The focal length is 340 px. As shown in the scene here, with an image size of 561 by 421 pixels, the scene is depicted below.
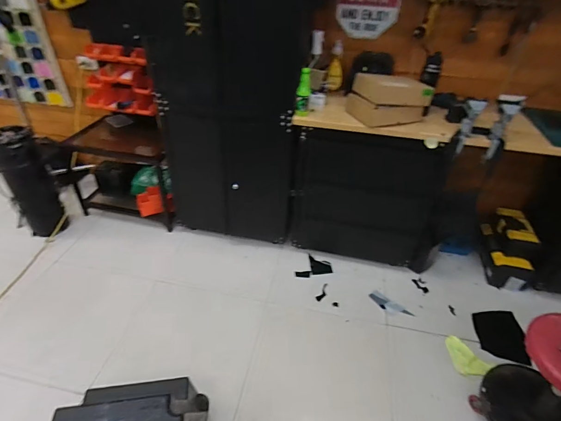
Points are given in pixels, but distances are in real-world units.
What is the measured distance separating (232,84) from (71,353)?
1.55m

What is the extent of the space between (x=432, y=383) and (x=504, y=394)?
0.26 metres

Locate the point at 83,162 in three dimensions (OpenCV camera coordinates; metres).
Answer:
(-1.266, -0.307, 2.188)

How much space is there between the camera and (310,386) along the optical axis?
143.7 cm

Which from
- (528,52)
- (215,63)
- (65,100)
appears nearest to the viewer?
(215,63)

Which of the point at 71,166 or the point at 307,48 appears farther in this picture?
the point at 71,166

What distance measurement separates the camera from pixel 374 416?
1.34 m

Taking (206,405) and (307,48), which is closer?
(206,405)

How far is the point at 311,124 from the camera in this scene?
1.55m

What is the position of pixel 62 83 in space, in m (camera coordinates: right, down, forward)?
(-1.469, -0.858, 2.297)

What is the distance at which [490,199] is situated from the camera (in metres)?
1.88

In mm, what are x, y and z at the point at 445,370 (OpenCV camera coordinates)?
(704, 683, 1458)

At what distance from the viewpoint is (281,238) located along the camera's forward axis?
198.9 centimetres

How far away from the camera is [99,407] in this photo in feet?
3.15

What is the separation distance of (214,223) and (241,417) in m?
1.01

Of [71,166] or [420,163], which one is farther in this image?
[71,166]

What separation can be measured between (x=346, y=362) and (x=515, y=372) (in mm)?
664

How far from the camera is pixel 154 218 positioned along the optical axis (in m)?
2.19

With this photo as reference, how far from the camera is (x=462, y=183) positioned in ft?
5.33

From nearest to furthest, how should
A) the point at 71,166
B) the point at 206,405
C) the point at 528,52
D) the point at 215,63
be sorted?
1. the point at 206,405
2. the point at 215,63
3. the point at 528,52
4. the point at 71,166

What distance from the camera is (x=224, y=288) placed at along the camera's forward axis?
1876 mm

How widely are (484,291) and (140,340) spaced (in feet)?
5.81

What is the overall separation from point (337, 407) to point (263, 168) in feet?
3.65
